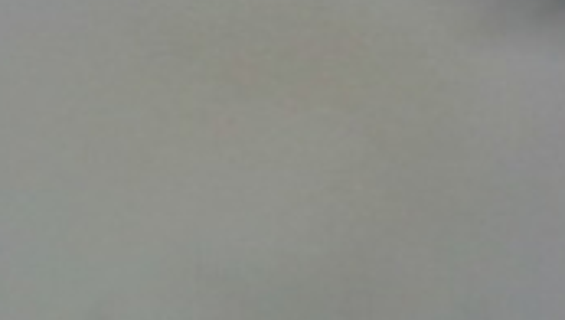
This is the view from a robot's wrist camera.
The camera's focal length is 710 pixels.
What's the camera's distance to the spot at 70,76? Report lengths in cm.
27.8

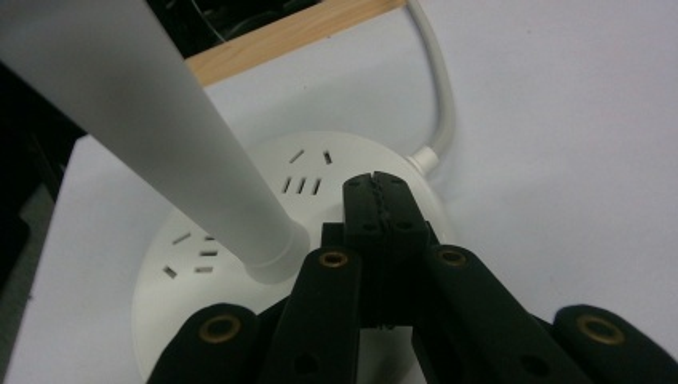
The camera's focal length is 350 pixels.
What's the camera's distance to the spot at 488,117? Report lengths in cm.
17.0

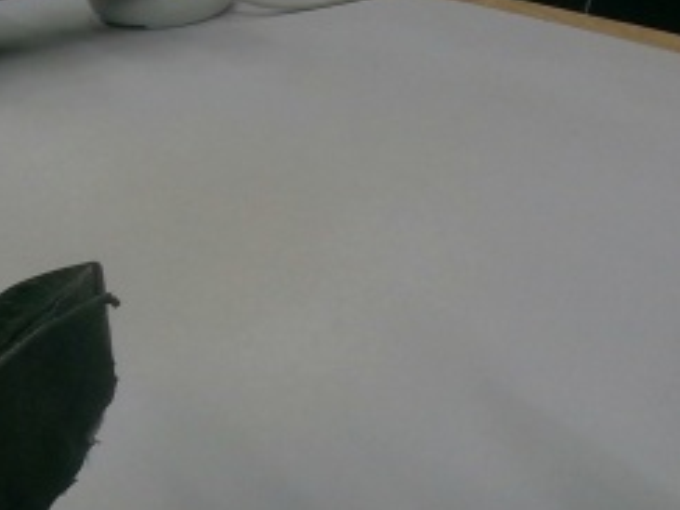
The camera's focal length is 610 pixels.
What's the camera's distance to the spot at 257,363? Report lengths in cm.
20.6

